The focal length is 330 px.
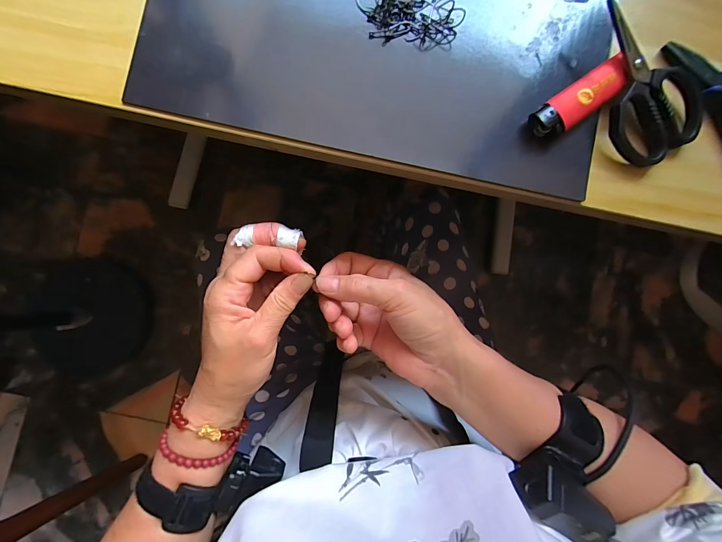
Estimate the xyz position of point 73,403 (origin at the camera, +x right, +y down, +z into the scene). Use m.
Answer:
(-0.848, 0.391, 0.967)

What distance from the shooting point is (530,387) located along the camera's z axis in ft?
0.824

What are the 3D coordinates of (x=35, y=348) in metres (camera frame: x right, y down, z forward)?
(-0.970, 0.231, 0.976)

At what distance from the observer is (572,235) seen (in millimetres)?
1044

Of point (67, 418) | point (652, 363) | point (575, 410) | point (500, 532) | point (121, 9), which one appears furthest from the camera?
point (652, 363)

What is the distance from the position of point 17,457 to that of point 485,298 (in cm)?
148.7

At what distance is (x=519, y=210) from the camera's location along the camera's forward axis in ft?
3.572

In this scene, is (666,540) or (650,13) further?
(650,13)

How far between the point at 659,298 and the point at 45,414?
1.967 metres

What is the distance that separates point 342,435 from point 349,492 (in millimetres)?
97

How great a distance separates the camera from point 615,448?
24.1cm

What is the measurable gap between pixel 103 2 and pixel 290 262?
0.673ft

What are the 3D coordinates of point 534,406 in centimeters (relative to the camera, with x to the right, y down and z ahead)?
(12.9, 10.0, 24.3)

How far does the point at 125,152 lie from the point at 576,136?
1217 mm

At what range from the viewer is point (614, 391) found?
1075 mm

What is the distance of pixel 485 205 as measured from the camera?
1034 millimetres

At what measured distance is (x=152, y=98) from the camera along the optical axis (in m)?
0.610

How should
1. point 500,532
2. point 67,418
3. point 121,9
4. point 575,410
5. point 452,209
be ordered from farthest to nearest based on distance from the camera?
point 67,418 > point 452,209 > point 575,410 > point 121,9 > point 500,532

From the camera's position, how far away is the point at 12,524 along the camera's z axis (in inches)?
24.91

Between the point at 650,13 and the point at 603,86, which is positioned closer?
the point at 603,86

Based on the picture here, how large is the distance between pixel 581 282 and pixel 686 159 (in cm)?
100.2

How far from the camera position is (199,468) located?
24.9cm

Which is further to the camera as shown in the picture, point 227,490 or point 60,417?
point 60,417
